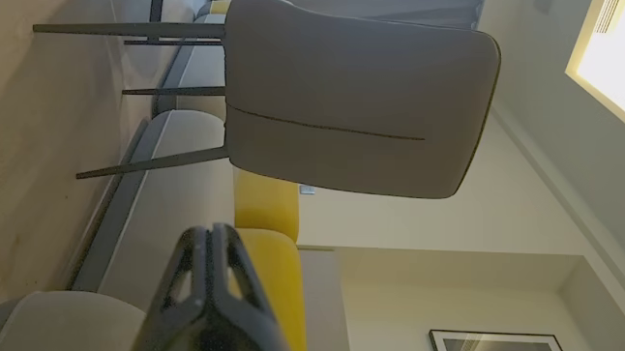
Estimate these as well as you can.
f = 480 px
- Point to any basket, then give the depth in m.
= Not in view
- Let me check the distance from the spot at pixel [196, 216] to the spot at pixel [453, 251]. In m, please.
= 1.80
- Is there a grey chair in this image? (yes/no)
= Yes
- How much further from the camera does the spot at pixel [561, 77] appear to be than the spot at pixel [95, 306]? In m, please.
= 2.61
